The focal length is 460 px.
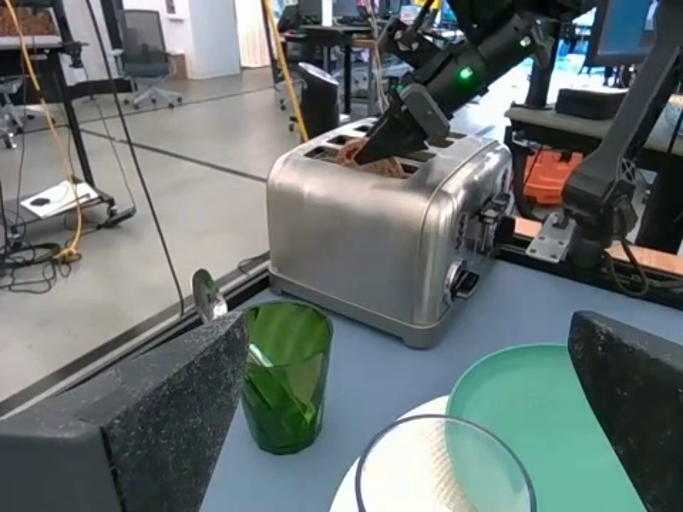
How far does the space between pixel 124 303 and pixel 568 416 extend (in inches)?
86.67

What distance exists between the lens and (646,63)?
55.9cm

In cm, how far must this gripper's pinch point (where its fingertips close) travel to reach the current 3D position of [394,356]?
44.2

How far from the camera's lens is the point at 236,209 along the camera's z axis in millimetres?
3240

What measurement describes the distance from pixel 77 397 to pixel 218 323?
0.033m

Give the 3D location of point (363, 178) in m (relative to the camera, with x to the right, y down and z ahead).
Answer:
(0.026, -0.087, 0.520)

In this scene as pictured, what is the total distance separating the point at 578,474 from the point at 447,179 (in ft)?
1.030

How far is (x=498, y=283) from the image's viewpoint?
0.683 metres

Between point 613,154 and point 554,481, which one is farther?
point 613,154

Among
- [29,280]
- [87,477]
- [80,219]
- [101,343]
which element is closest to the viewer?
[87,477]

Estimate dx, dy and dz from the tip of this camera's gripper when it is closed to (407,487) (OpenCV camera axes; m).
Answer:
(0.018, 0.102, 0.131)

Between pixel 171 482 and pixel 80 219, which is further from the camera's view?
pixel 80 219

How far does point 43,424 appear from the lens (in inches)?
2.40

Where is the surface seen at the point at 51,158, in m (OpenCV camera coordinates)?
(-2.319, -0.782, 3.821)

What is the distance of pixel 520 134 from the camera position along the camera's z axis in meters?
1.061

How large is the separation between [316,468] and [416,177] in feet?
1.025

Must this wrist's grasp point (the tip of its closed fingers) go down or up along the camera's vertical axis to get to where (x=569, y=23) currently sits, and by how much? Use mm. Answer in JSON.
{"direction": "up", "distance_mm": 238}

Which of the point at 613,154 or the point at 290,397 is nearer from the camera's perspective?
the point at 290,397

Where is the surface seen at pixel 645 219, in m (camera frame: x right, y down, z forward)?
(0.640, -0.077, 0.930)

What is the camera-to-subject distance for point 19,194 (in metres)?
3.202

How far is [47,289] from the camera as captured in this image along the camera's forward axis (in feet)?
7.702

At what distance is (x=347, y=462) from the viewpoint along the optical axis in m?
0.411

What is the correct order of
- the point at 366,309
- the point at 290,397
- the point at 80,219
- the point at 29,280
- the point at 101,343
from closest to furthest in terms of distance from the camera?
the point at 290,397
the point at 366,309
the point at 101,343
the point at 29,280
the point at 80,219

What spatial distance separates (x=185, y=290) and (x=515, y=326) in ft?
6.622

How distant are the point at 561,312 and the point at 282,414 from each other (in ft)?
1.396

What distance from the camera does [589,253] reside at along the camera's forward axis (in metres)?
0.675

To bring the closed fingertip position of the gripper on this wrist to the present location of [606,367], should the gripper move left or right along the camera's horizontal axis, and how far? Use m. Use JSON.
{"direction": "right", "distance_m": 0.036}
